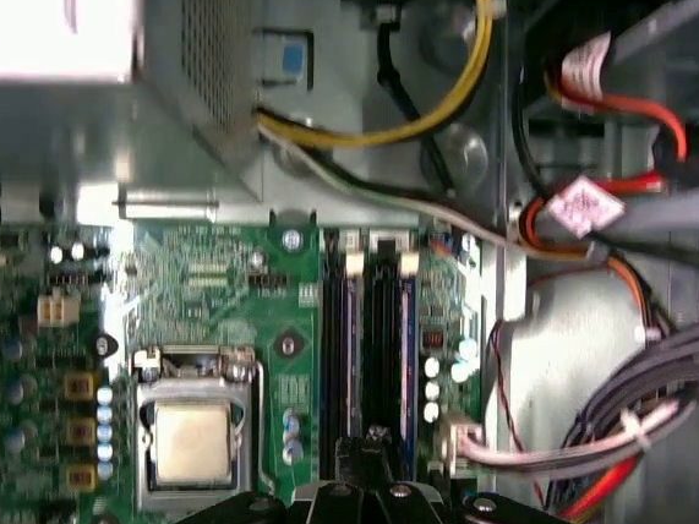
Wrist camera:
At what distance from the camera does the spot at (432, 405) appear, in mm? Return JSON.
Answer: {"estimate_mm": 193}
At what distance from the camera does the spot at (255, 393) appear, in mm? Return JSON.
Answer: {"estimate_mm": 196}
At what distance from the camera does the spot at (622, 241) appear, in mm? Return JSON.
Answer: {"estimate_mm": 142}
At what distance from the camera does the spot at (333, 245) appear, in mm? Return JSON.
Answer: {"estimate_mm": 196}
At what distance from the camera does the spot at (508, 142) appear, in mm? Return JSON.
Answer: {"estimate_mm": 212}
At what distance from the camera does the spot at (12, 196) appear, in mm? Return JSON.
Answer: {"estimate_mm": 183}
